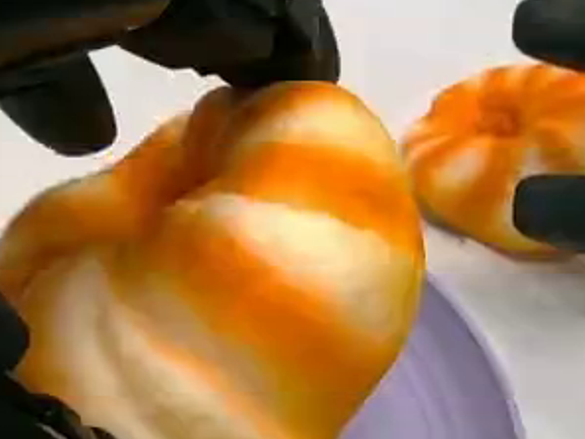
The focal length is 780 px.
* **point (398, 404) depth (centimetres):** 27.4
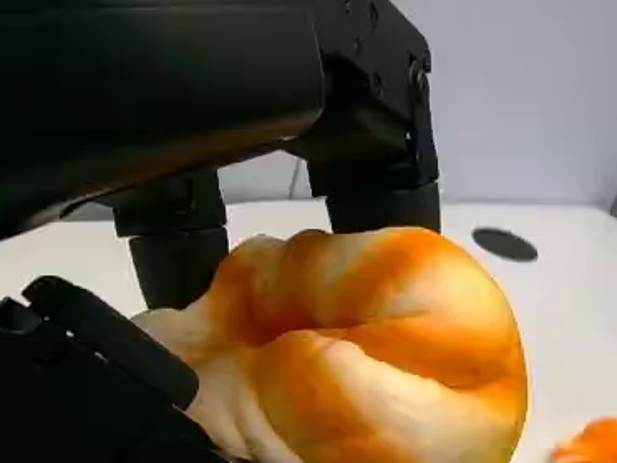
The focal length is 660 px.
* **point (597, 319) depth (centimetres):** 48.0
